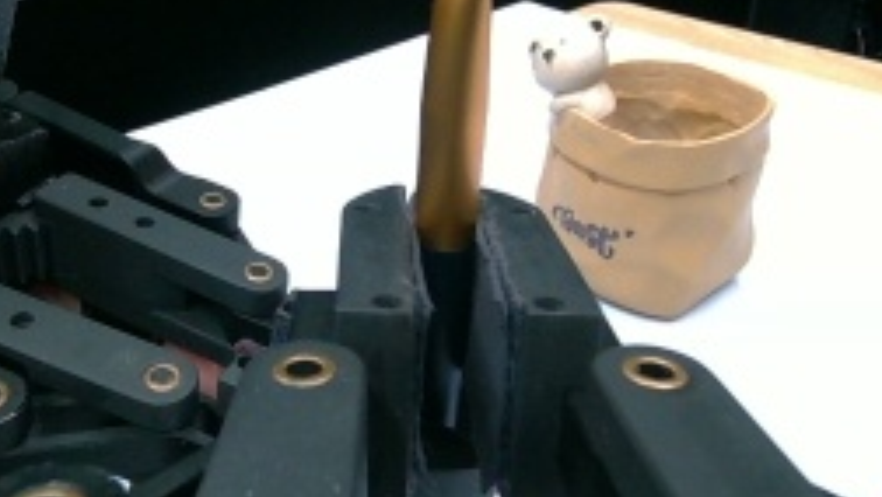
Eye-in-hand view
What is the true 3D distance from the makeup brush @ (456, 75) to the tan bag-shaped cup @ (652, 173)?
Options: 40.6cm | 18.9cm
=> 18.9cm
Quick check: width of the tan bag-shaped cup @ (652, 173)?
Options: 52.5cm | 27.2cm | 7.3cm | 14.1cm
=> 7.3cm
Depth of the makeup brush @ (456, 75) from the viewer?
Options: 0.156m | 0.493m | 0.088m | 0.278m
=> 0.088m
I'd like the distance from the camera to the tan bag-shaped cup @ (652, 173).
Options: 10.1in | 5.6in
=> 10.1in
